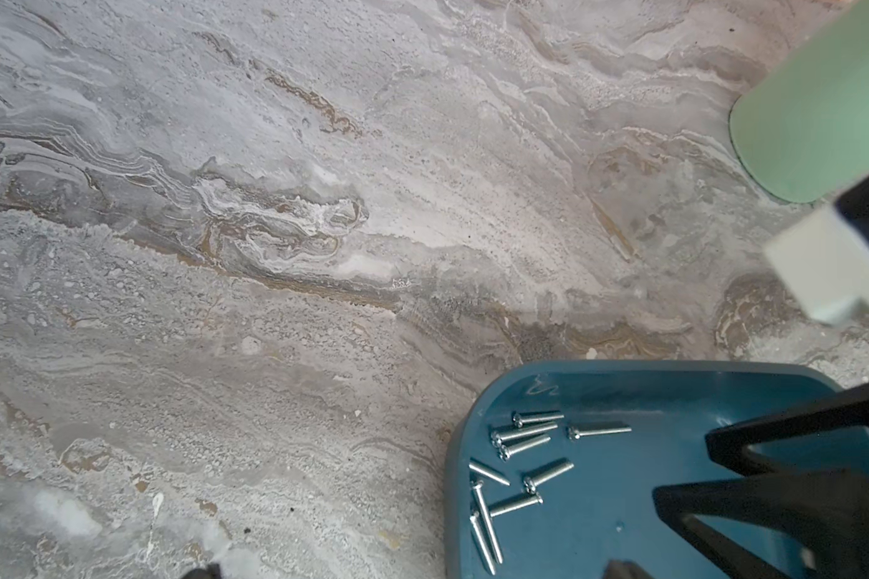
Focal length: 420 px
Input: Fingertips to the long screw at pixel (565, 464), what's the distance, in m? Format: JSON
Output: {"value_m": 0.181}
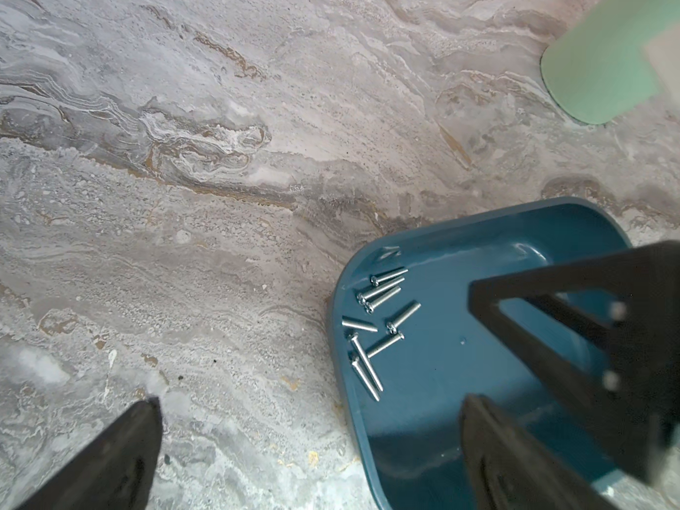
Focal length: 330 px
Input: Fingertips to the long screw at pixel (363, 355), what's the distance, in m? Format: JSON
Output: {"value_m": 0.159}
